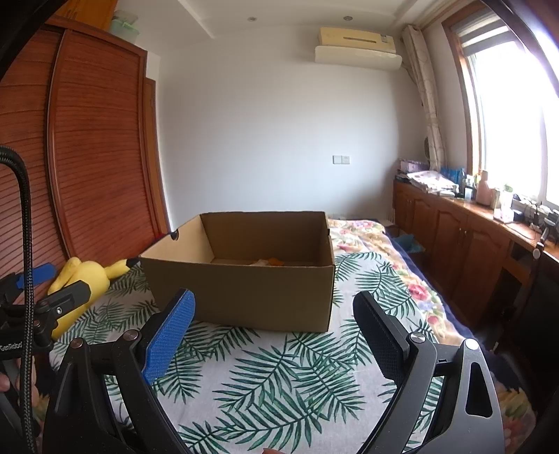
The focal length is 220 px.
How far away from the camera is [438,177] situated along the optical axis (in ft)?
4.49

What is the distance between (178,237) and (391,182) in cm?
219.2

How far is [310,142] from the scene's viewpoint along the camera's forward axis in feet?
6.36

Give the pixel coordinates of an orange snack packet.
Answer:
[274,261]

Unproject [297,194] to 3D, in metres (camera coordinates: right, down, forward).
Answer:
(0.243, -0.377, 2.142)

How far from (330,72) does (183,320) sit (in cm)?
232.2

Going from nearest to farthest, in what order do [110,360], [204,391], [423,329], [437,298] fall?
1. [110,360]
2. [204,391]
3. [423,329]
4. [437,298]

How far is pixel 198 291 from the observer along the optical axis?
0.30 metres

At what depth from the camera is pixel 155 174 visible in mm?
2008

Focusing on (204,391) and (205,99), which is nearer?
(204,391)

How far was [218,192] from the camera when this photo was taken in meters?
2.20

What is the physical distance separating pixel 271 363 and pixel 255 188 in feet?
6.60

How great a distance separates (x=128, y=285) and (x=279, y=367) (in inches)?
16.21

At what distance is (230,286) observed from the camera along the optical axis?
0.926 ft

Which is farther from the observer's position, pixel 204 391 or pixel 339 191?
pixel 339 191

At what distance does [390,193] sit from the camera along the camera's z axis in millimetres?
2029

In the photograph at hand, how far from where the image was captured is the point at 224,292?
0.949 ft

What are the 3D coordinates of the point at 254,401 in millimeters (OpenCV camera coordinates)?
(-23, 200, 196)
